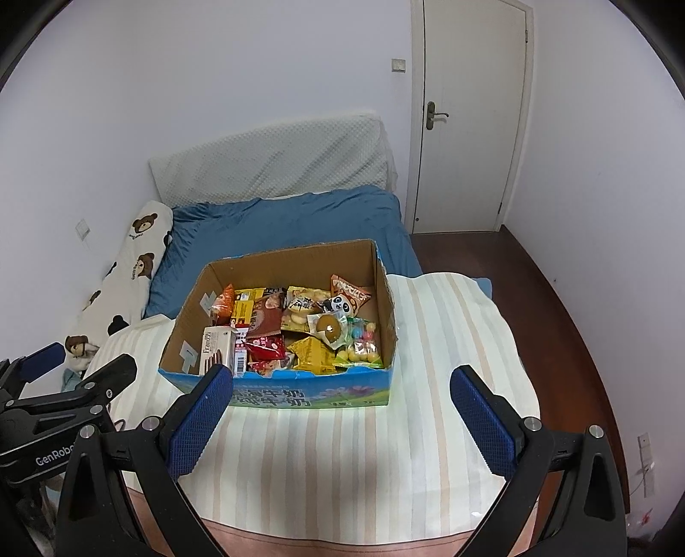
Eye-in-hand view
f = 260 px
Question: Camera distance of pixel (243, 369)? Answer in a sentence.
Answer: Pixel (243, 369) appears at a camera distance of 39.5 cm.

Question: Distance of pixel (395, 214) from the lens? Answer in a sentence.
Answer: Pixel (395, 214) has a depth from the camera of 129.9 cm.

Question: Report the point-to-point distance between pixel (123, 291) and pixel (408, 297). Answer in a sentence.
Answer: A string stretched from pixel (123, 291) to pixel (408, 297) would measure 120.0 cm.

